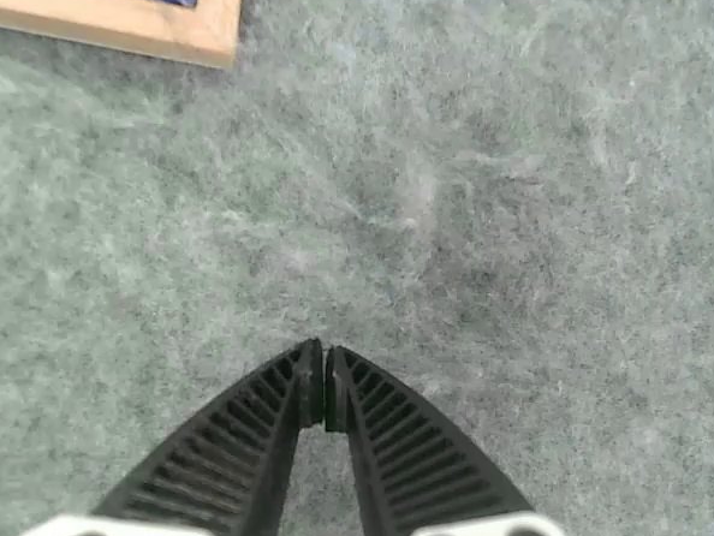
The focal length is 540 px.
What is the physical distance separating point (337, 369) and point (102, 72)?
9.0cm

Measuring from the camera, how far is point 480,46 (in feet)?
0.543

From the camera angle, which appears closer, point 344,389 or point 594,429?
point 344,389

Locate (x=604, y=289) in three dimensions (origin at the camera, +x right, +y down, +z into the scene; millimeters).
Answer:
(77, 7, 173)

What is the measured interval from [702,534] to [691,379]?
0.050 metres

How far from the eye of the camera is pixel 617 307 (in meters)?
0.174

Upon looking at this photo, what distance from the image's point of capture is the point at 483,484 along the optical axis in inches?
3.38

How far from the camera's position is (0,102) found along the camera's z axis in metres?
0.123

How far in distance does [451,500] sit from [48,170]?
11.1 cm

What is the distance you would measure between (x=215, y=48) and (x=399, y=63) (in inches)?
2.09

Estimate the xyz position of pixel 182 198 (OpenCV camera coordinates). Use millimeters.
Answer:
(-43, -17, 134)

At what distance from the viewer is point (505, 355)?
6.28 inches

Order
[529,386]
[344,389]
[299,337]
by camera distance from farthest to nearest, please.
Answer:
[529,386] > [299,337] > [344,389]

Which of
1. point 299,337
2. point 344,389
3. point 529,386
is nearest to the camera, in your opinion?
point 344,389

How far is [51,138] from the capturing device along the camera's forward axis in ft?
0.412

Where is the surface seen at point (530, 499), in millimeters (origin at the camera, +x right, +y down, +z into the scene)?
(50, 67, 159)

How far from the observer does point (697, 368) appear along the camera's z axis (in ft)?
0.599

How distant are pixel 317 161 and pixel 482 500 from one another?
95 mm

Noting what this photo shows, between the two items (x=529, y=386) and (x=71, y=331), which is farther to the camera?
(x=529, y=386)

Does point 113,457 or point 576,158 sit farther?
point 576,158

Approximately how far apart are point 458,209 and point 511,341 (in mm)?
42

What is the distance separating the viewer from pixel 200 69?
0.455 feet

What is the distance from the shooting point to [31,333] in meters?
0.121
